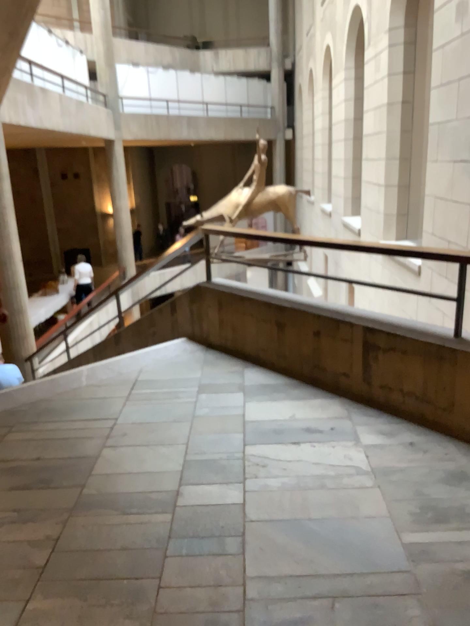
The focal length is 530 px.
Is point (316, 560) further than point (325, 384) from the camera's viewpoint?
No

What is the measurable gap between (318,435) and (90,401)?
4.98 ft

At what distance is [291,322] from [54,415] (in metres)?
1.61

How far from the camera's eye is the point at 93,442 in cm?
289

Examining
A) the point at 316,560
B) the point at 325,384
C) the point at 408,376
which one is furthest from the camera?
the point at 325,384

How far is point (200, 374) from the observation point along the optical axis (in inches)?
148

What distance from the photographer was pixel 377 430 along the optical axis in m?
2.82

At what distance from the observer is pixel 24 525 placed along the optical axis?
2.25 metres

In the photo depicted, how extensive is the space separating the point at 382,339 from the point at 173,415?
1.29m

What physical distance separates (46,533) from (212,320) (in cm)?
224

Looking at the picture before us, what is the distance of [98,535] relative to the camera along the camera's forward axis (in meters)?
2.16

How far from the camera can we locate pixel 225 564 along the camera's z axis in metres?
1.96

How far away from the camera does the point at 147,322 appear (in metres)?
4.89

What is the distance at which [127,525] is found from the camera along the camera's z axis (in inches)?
87.0

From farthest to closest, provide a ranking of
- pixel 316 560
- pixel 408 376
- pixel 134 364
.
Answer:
pixel 134 364 > pixel 408 376 > pixel 316 560

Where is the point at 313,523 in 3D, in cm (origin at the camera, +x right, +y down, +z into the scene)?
(32, 89, 215)

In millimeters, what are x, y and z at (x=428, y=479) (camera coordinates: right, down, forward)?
(873, 778, 2369)

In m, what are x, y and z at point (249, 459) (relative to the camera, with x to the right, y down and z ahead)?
(0.08, 0.77, 2.63)

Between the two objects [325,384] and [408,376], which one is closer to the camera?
[408,376]

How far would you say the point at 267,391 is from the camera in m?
3.41

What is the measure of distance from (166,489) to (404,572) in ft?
3.55

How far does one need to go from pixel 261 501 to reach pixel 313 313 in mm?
1355

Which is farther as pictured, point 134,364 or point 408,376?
point 134,364
